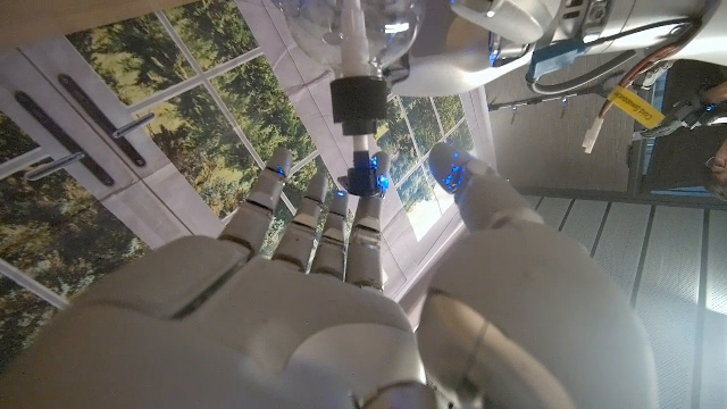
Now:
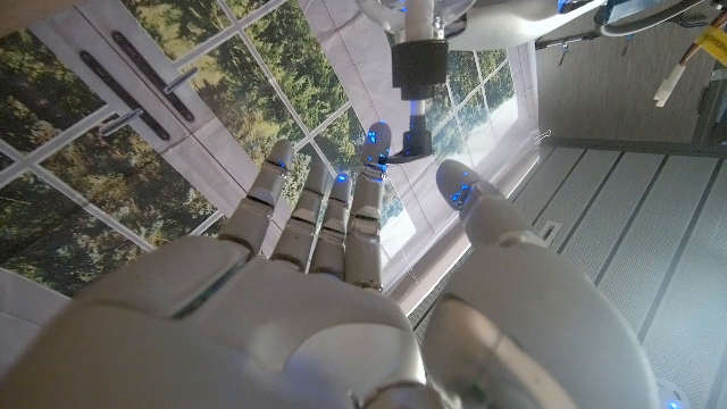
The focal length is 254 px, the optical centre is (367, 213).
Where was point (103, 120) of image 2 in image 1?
[33, 164]
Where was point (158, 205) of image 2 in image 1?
[90, 257]
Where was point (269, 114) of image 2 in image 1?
[232, 160]
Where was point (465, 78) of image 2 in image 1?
[428, 132]
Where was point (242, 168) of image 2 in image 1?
[197, 216]
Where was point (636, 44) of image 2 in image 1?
[571, 109]
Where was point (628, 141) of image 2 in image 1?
[576, 190]
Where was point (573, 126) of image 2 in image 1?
[528, 176]
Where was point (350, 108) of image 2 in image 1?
[318, 156]
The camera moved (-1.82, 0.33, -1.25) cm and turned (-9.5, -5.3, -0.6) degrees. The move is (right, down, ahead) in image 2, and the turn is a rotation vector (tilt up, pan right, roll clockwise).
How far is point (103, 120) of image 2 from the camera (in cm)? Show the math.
In image 1: (33, 164)
Lens distortion: small, but non-square pixels can throw off triangulation
Depth ≈ 34.9 cm
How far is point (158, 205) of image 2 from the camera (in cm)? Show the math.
In image 1: (90, 257)
Lens distortion: small
With the camera's turn undone = (90, 257) rotated by (9.5, 5.3, 0.6) degrees = (140, 210)
Disparity in x = 140 − 158 = -18 px
Pixels from centre = 140 − 367 = -227 px
Depth = (focal length × move right − pixels from centre × move ahead) ÷ disparity = (254 × (-1.82) − (-227) × (-1.25)) ÷ (-18) = (-462.28 − 283.75) ÷ (-18) = -746.03 ÷ (-18) = 41.4 cm
